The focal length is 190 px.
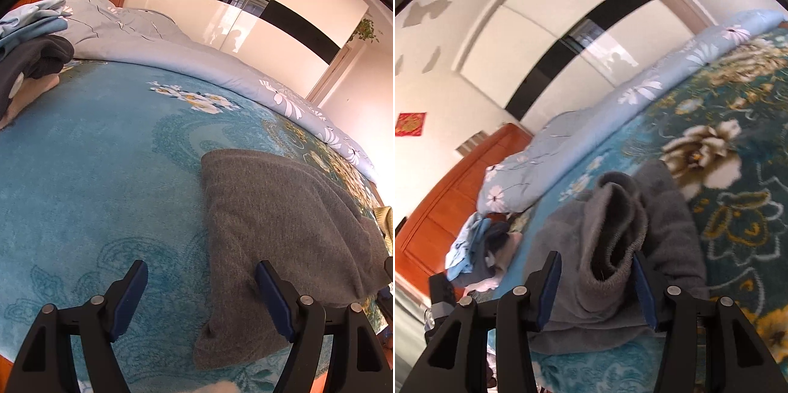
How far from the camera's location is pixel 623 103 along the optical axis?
56.1 centimetres

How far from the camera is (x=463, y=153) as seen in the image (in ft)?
4.402

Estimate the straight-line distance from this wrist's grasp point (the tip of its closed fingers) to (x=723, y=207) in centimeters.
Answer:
12.4

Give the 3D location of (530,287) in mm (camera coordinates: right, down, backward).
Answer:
(-30, 44, -78)

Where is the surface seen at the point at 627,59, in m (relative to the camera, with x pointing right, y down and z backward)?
(0.339, -1.313, -1.382)

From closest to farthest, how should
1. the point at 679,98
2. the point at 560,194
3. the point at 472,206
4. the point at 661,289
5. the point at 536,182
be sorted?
the point at 661,289
the point at 679,98
the point at 560,194
the point at 536,182
the point at 472,206

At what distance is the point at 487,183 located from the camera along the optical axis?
41.06 inches

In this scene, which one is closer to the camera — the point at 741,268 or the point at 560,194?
the point at 741,268

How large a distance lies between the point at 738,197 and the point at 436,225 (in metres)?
1.289

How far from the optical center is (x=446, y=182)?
997 millimetres

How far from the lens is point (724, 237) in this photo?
119 millimetres

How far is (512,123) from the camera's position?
71.17 inches

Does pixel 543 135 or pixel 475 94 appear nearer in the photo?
pixel 543 135

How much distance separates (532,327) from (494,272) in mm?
514

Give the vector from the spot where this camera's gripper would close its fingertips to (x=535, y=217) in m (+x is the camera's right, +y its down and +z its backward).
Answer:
(-0.221, 0.038, -0.565)

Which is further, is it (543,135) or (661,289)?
(543,135)

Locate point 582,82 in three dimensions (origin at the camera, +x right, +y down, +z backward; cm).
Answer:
(-8.8, -115.3, -160.5)

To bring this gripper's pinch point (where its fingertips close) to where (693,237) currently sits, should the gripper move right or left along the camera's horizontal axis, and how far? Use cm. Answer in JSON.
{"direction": "right", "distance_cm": 7.9}

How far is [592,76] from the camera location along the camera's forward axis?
1.550 metres

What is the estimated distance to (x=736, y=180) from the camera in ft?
0.458

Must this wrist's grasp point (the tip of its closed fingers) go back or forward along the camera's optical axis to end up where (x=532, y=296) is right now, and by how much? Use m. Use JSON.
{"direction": "back", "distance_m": 0.055}

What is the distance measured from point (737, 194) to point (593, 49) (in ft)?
6.159

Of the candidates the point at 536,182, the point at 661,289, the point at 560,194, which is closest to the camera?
the point at 661,289

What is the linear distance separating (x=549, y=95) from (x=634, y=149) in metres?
1.751

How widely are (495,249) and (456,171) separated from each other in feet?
3.240

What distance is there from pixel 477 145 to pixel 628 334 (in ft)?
6.186

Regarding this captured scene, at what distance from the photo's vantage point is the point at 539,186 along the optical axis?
838mm
